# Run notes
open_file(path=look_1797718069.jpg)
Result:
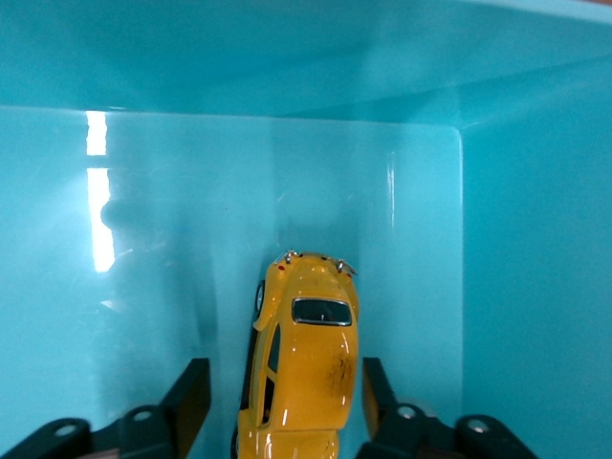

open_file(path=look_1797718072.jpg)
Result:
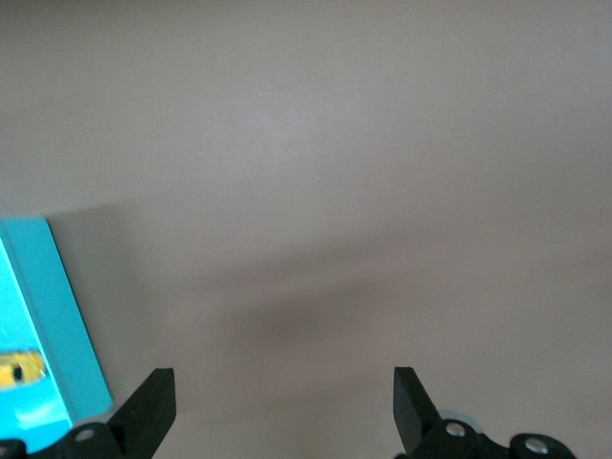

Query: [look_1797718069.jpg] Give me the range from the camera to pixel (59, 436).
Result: 0.100 m from the camera.
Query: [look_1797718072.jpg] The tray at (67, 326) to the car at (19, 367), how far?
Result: My estimate is 0.101 m.
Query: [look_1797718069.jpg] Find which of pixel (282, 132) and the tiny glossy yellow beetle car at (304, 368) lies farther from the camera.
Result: Pixel (282, 132) is more distant.
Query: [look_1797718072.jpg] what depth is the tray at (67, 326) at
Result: Estimated at 0.501 m.
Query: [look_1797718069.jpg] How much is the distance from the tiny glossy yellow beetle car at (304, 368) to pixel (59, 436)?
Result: Around 0.078 m.
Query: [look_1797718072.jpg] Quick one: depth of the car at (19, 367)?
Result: Roughly 0.518 m.
